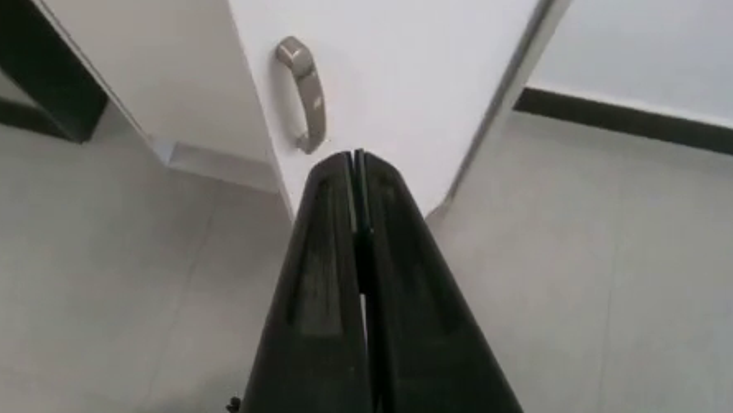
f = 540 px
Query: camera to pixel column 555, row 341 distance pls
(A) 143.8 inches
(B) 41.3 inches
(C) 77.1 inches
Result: (B)
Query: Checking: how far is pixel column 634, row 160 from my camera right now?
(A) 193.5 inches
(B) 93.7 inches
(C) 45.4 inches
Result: (C)
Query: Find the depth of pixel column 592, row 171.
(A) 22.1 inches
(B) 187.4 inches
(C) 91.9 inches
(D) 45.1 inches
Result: (D)
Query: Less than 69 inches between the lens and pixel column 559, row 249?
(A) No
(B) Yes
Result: (B)
